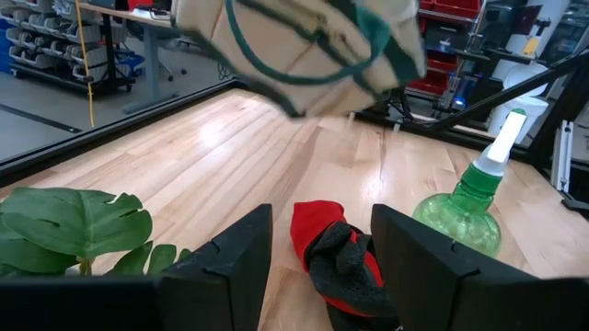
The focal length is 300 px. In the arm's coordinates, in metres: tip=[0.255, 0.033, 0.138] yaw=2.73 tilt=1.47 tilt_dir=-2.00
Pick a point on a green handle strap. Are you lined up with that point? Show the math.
Green handle strap: at (375, 28)
Going straight down, the gripper lands: below the picture
Gap right in the picture ≈ 0.031 m
Gap up in the picture ≈ 0.143 m
Picture right, in the arm's axes = (cos(yaw), sin(yaw)) = (cos(2.73), sin(2.73)) = (-0.916, 0.400)
Picture up, in the arm's axes = (-sin(yaw), cos(yaw)) = (-0.400, -0.916)
Move = gap right × picture right + gap up × picture up = 0.031 × (-0.916, 0.400) + 0.143 × (-0.400, -0.916) = (-0.086, -0.119) m
New position = tip + move = (0.255, 0.033) + (-0.086, -0.119) = (0.169, -0.086) m
Length of the move = √((-0.086)² + (-0.119)²) = 0.147 m
Lined up (within 0.02 m)? 0.147 ≥ 0.02, so no
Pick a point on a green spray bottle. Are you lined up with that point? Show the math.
Green spray bottle: at (453, 212)
Going straight down, the gripper lands: below the picture
Gap right in the picture ≈ 0.160 m
Gap up in the picture ≈ 0.153 m
Picture right, in the arm's axes = (cos(yaw), sin(yaw)) = (cos(2.73), sin(2.73)) = (-0.916, 0.400)
Picture up, in the arm's axes = (-sin(yaw), cos(yaw)) = (-0.400, -0.916)
Move = gap right × picture right + gap up × picture up = 0.160 × (-0.916, 0.400) + 0.153 × (-0.400, -0.916) = (-0.208, -0.076) m
New position = tip + move = (0.255, 0.033) + (-0.208, -0.076) = (0.047, -0.043) m
Length of the move = √((-0.208)² + (-0.076)²) = 0.221 m
Lined up (within 0.02 m)? 0.221 ≥ 0.02, so no
